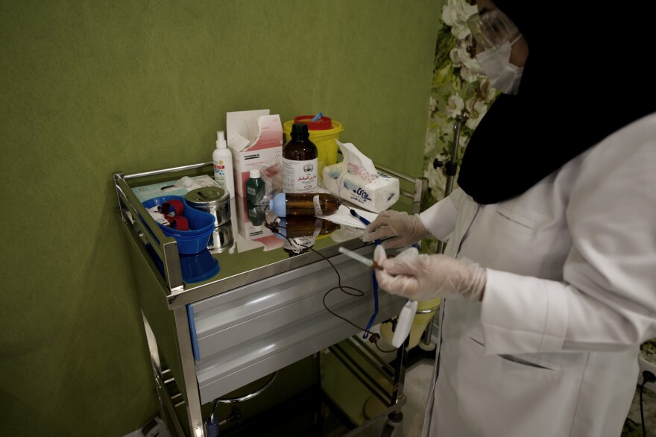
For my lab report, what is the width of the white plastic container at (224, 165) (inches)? 1.7
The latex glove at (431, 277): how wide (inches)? 3.0
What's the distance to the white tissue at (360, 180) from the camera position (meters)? 1.301
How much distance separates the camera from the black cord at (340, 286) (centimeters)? 121.0
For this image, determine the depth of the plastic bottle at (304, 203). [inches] 49.6
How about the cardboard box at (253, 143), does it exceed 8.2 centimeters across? Yes
